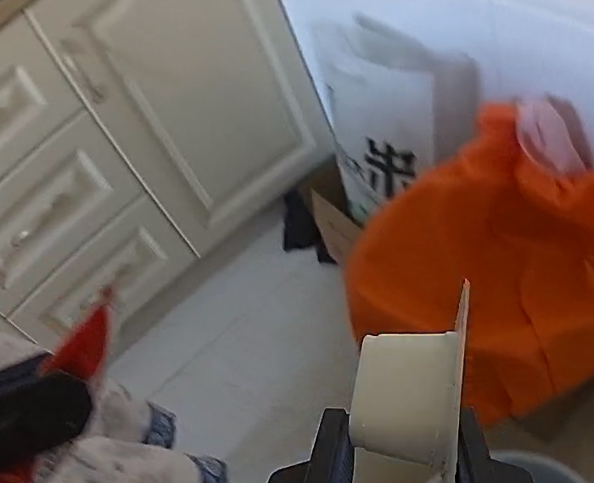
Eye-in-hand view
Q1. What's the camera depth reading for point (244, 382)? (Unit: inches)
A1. 39.9

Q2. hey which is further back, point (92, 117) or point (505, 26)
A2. point (92, 117)

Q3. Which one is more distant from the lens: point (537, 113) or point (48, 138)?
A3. point (48, 138)

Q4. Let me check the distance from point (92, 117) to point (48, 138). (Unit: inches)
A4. 3.4

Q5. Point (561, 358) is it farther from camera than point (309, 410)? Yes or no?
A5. no

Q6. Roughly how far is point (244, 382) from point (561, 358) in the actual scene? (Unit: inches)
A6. 26.9

